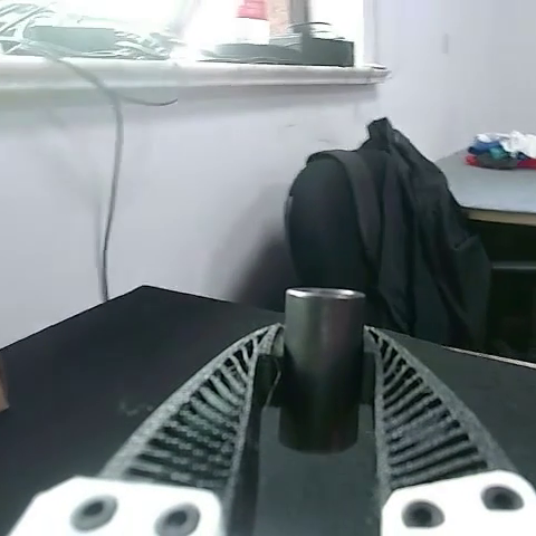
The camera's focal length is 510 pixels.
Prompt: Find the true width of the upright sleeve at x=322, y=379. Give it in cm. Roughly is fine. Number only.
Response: 2

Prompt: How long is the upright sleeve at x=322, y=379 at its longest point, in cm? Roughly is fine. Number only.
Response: 4

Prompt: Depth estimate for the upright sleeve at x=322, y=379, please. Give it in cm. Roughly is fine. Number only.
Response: 12

